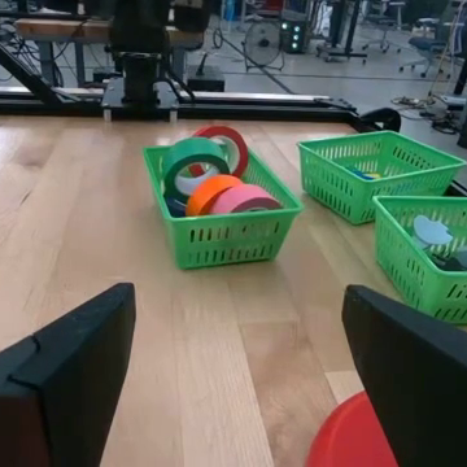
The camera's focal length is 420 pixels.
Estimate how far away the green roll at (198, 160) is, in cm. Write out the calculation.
Physical span: about 6.1 cm
Edges: (164, 184), (220, 146)
Span in the image = sqrt((220 - 164)^2 + (184 - 146)^2) = 68 px
Depth = focal length * physical span / span in the image = 420 * 6.1 / 68 = 37.7 cm
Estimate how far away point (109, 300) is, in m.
0.092
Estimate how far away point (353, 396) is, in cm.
24.8
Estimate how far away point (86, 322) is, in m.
0.080
